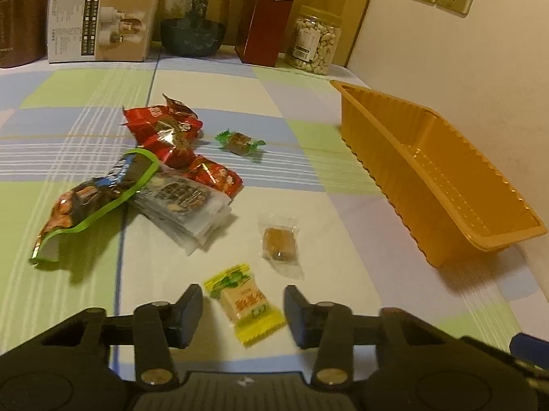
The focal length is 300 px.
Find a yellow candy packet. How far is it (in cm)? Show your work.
Pixel: (244, 303)
Edges: (227, 314), (262, 292)
Apparent size = √((262 - 227)² + (314 - 292)²) = 41 px
Physical size ≈ 2.4 cm
Depth = focal length × physical size / apparent size = 300 × 2.4 / 41 = 17.6 cm
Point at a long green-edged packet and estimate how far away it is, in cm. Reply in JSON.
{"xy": [82, 205], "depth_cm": 16.9}
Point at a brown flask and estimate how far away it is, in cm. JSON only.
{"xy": [17, 48], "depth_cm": 35.9}
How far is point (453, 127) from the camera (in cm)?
35.2
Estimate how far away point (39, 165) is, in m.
0.226
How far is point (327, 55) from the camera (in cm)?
53.8
